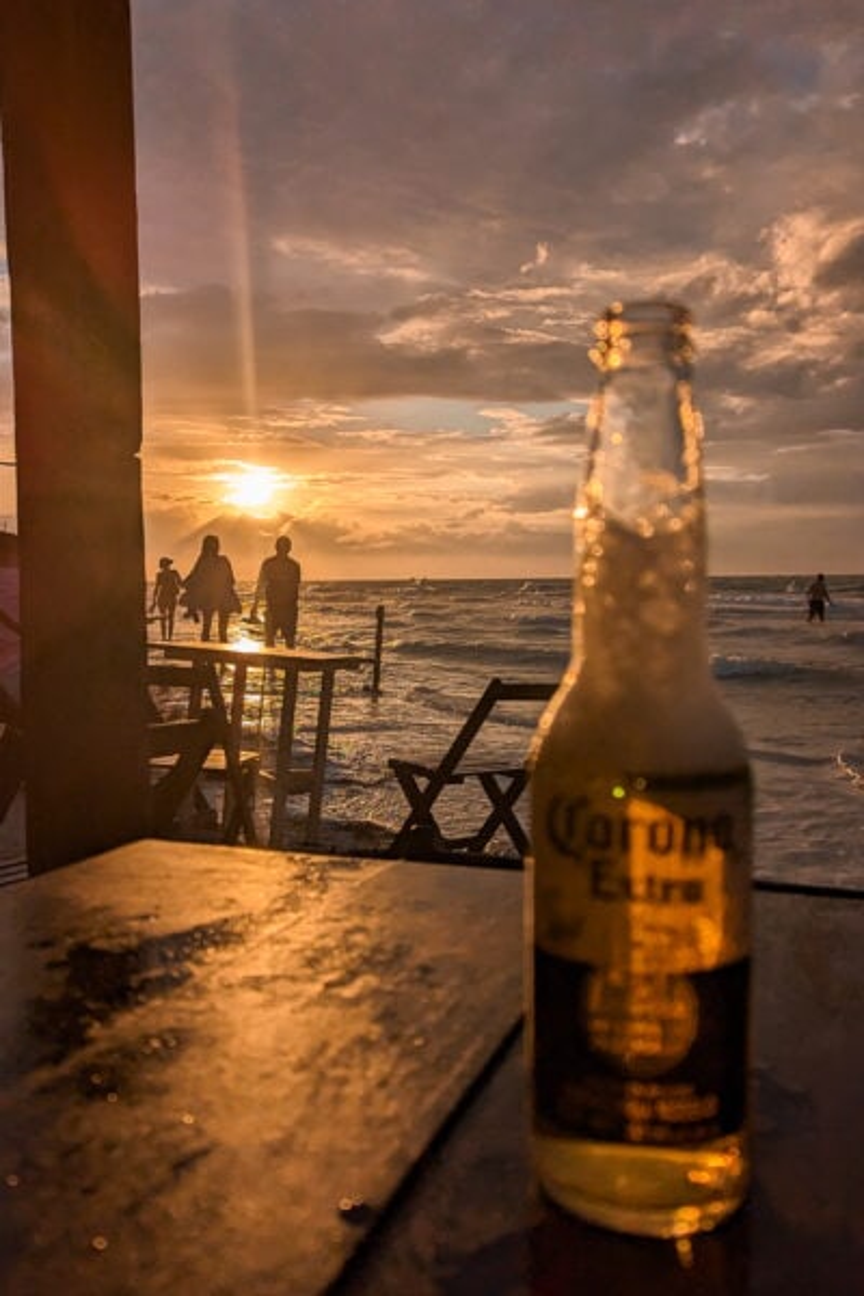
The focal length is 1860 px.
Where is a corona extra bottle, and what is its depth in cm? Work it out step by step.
Position in the image: (640, 828)
Edges: (640, 303), (640, 1230)
Span in pixels = 1230 - 303 = 927 px
Physical span ≈ 23.9 cm
Distance from the camera = focal length · physical span / span in pixels = 1860 · 23.9 / 927 = 48.0 cm
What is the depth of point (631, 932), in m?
0.47
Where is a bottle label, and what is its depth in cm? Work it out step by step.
Position in the image: (642, 960)
Edges: (638, 1141), (642, 778)
Span in pixels = √((642 - 638)² + (1141 - 778)²) = 363 px
Physical span ≈ 9.3 cm
Distance from the camera = focal length · physical span / span in pixels = 1860 · 9.3 / 363 = 47.7 cm
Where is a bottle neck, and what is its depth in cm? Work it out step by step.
Position in the image: (644, 523)
Edges: (636, 687), (649, 320)
Span in pixels = √((649 - 636)² + (687 - 320)²) = 367 px
Physical span ≈ 10.1 cm
Distance from the camera = focal length · physical span / span in pixels = 1860 · 10.1 / 367 = 51.2 cm
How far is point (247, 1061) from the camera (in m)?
0.58
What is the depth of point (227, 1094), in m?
0.55
